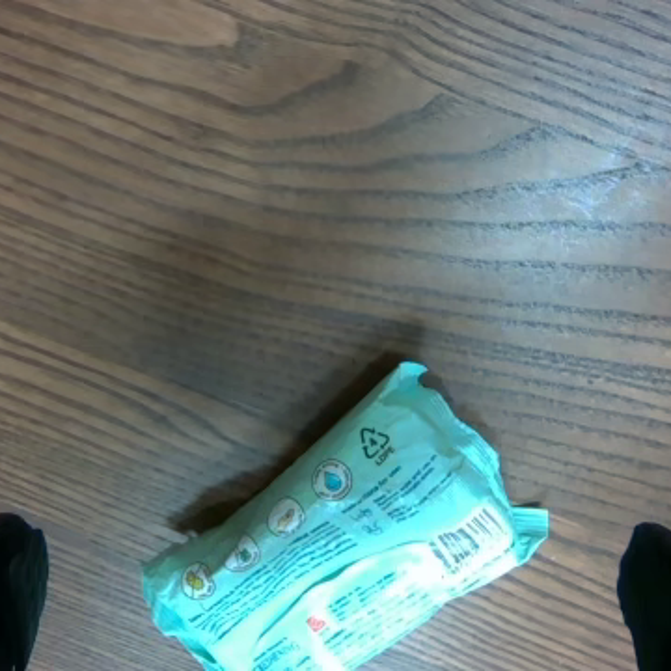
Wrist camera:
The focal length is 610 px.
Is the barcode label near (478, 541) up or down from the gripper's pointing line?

down

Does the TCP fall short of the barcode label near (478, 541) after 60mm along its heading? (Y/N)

Y

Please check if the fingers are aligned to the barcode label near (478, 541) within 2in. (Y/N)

N

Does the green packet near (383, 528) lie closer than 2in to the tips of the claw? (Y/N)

N

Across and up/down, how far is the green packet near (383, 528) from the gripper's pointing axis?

19mm right, 68mm down

